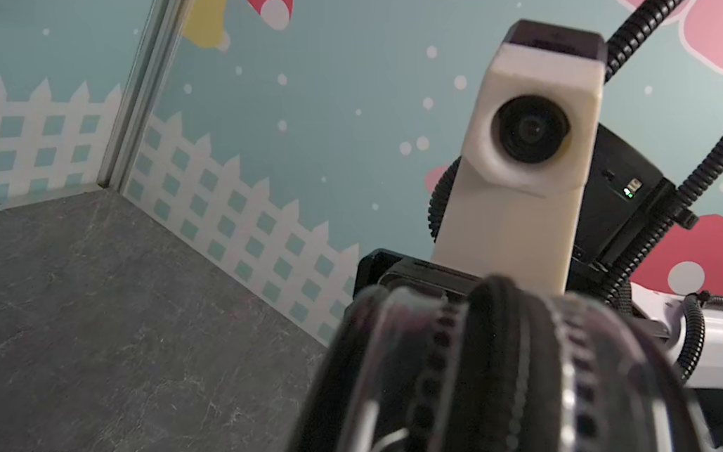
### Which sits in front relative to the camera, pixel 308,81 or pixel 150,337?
Pixel 150,337

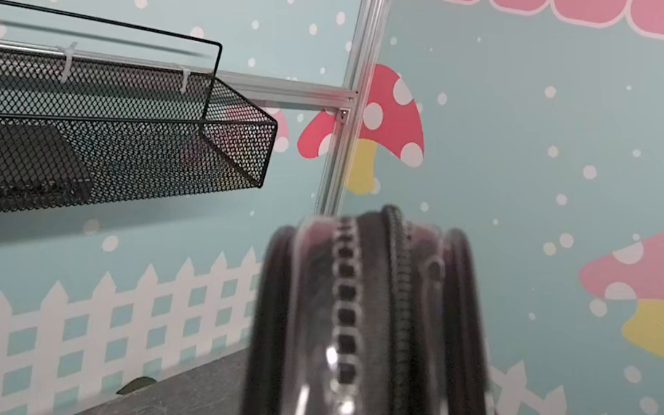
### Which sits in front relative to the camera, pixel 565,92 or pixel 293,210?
Pixel 565,92

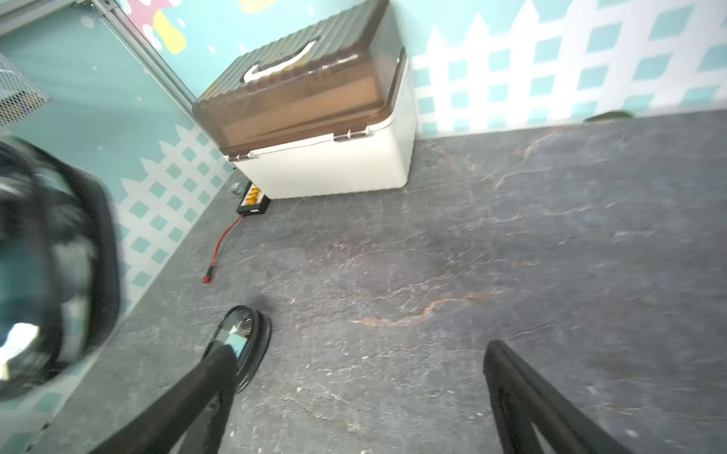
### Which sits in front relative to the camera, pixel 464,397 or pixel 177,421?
Pixel 177,421

